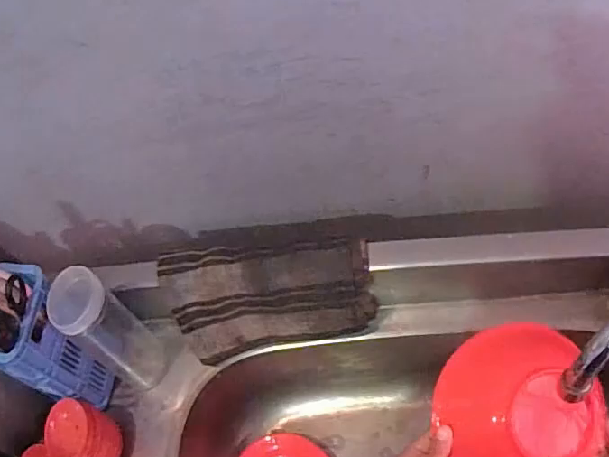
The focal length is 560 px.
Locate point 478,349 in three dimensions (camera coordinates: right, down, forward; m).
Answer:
(0.140, 0.099, 0.427)

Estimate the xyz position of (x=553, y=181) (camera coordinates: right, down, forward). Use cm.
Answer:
(27.1, -5.5, 56.6)

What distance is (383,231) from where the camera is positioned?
0.647m

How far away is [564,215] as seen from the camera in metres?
0.612

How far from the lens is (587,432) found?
0.384m

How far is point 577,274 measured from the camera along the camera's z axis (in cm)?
48.4

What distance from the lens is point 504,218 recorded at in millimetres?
633

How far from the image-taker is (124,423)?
0.595 m

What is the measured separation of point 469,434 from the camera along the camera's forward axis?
15.97 inches

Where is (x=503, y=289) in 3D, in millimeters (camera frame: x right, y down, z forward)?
(200, 61, 531)

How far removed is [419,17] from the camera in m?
0.416

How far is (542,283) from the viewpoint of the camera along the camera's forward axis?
507 millimetres
